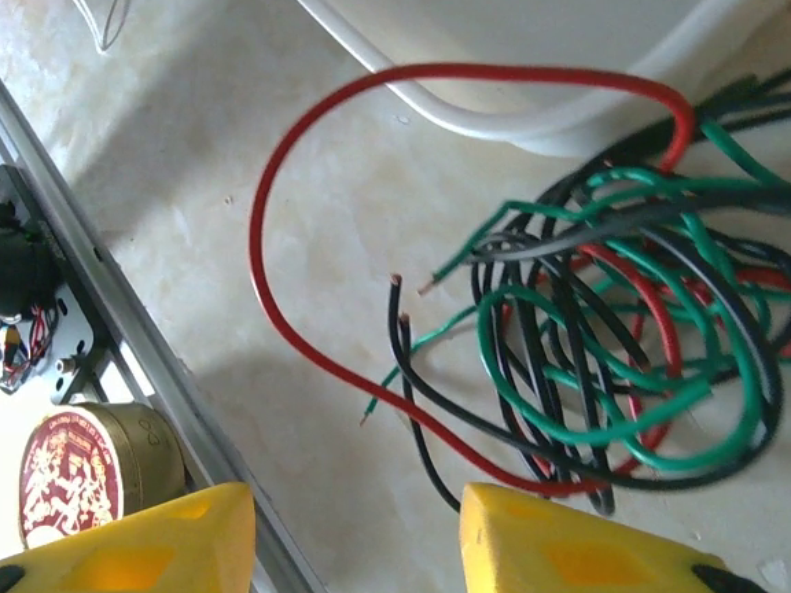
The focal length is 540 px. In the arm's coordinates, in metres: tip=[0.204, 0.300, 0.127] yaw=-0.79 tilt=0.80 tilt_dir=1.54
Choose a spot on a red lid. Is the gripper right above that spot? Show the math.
Red lid: pixel (73, 472)
Going straight down, the gripper lands at: (527, 440)
Error right in the picture ≈ -0.232 m
Error up in the picture ≈ -0.034 m
Picture right, in the arm's axes = (cos(yaw), sin(yaw)) = (cos(-0.79), sin(-0.79)) = (0.704, -0.710)
Picture up, in the arm's axes = (-sin(yaw), cos(yaw)) = (0.710, 0.704)
Move = error right × picture right + error up × picture up = -0.232 × (0.704, -0.710) + (-0.034) × (0.710, 0.704) = (-0.187, 0.141) m
Target = tip + move = (0.204, 0.300) + (-0.187, 0.141) = (0.017, 0.441) m
Length of the move = √((-0.187)² + 0.141²) = 0.234 m
Lined up (within 0.02 m)? 0.234 ≥ 0.02, so no
